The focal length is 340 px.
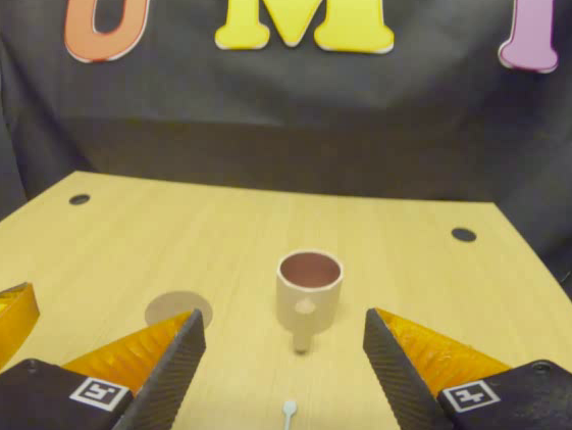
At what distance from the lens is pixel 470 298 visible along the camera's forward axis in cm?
39.2

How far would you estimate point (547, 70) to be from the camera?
47.0 cm

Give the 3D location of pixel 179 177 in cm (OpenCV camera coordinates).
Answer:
(-24.9, -10.0, 76.0)

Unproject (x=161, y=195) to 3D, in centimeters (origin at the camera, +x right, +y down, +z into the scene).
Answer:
(-26.6, -4.6, 68.7)

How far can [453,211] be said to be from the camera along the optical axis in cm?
63.8

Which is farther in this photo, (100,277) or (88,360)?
(100,277)

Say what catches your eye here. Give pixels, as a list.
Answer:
- cup (309,288)

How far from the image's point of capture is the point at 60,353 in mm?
290

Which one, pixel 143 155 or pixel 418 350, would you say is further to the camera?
pixel 143 155

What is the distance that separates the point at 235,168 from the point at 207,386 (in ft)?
1.75

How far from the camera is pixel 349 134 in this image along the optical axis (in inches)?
24.92

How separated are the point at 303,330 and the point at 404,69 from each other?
20.64 inches

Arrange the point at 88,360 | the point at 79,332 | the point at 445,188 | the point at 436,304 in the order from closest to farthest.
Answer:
the point at 88,360, the point at 79,332, the point at 436,304, the point at 445,188

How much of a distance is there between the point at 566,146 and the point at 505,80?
0.25 metres

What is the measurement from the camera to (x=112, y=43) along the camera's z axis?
1.988 feet

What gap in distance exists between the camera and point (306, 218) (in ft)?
1.98

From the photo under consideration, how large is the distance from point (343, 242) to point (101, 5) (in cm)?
80.3

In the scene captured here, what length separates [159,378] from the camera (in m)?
0.09
